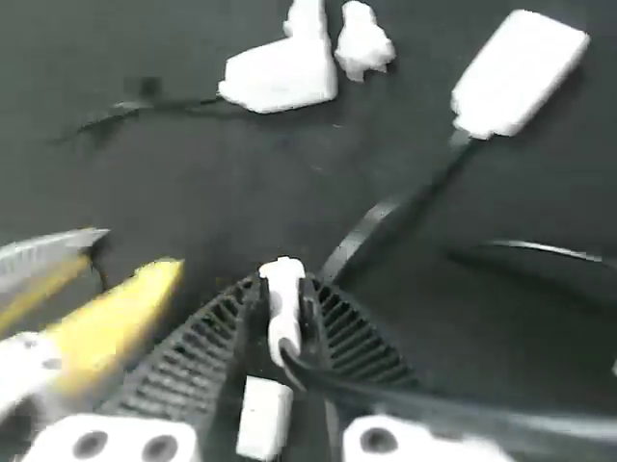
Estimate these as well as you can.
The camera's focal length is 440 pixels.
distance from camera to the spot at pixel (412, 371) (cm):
9.1
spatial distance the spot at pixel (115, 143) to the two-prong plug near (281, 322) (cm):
21.7
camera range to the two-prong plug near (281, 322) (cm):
12.2
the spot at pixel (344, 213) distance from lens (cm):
22.3
